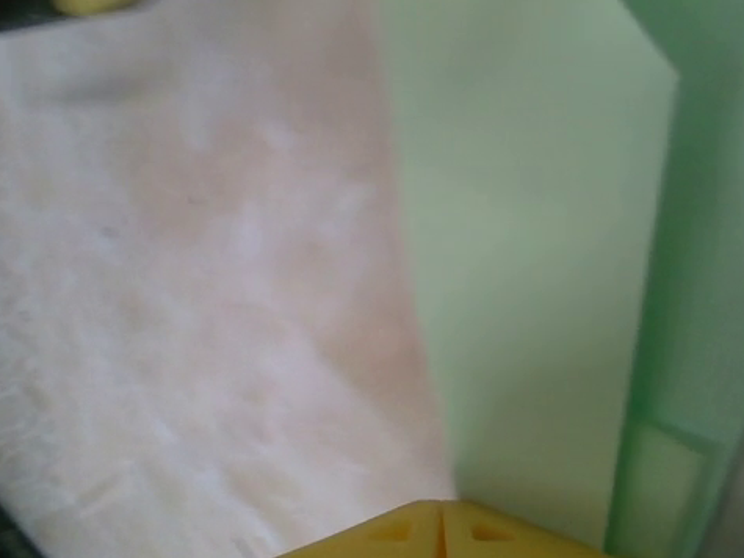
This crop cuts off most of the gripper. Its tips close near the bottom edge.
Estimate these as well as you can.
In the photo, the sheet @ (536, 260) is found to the right of the gripper.
